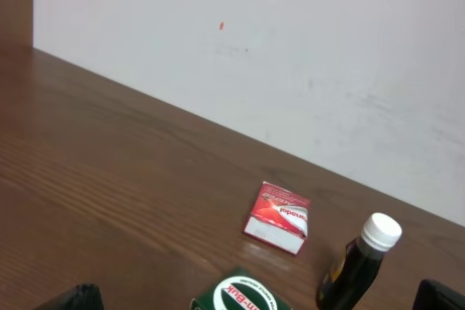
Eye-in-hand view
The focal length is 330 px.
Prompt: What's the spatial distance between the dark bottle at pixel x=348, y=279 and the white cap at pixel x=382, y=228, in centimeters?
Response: 5.8 centimeters

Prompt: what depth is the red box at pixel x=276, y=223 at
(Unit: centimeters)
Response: 36.6 centimeters

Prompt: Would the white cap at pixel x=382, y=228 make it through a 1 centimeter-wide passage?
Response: no

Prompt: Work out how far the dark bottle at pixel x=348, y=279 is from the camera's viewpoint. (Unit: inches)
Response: 11.8 inches

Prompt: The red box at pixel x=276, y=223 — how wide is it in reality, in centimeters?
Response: 6.5 centimeters

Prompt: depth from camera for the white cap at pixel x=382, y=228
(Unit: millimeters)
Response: 277 millimeters

